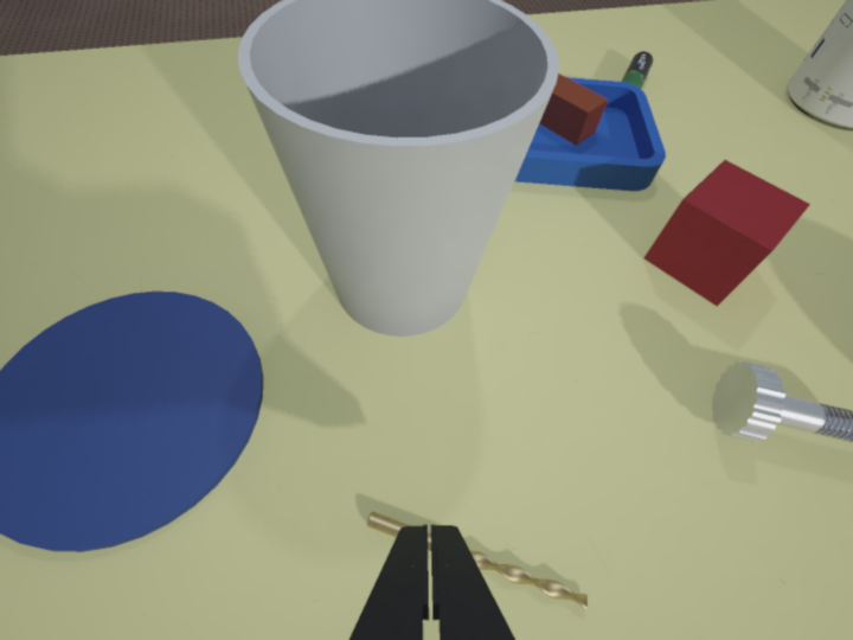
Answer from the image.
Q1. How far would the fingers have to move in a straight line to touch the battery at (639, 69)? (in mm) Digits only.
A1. 315

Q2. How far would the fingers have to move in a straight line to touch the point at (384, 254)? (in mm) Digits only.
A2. 83

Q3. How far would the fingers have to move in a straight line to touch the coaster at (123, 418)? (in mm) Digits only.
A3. 122

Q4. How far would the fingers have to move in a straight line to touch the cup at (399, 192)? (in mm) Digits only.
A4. 95

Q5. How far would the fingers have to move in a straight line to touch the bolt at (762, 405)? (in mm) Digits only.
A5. 124

